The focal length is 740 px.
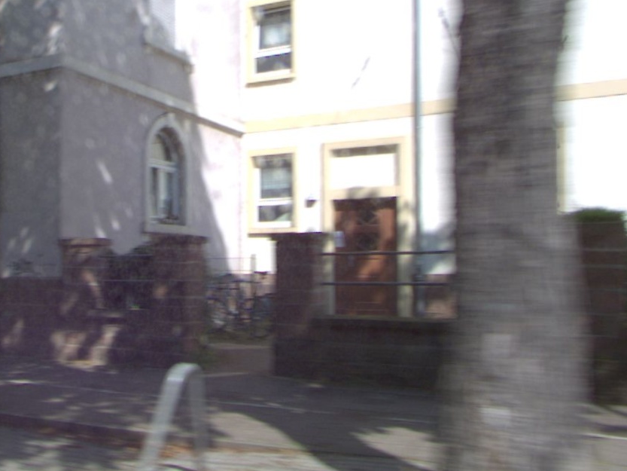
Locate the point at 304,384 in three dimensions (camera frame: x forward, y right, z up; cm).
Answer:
(842, -12, -161)

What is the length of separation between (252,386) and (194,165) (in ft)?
20.9

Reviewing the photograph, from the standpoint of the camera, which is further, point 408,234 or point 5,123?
point 408,234

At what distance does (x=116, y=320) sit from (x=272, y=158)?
678 centimetres

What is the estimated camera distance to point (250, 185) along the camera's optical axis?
51.0ft

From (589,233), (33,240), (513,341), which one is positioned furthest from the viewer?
(33,240)

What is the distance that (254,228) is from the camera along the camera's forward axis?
51.0 feet

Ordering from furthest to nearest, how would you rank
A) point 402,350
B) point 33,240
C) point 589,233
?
1. point 33,240
2. point 402,350
3. point 589,233

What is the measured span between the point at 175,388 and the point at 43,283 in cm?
306

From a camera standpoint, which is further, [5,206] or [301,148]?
[301,148]

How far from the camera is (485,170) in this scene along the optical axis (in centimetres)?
369

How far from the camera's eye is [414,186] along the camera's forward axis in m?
14.4

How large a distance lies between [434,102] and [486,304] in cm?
1113

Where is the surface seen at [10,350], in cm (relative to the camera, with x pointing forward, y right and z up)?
(1007, -436, -159)

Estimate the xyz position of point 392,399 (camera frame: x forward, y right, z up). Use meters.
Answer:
(7.78, 0.76, -1.59)

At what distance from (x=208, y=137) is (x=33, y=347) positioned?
573cm

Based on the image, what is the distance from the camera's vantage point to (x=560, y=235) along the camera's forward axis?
371cm

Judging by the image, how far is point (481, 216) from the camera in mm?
3703

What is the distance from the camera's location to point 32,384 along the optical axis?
8.08m

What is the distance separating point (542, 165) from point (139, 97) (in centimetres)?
919

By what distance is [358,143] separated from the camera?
14718 mm

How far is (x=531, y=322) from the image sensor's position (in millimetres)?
3623

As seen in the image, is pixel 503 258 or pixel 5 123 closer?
pixel 503 258
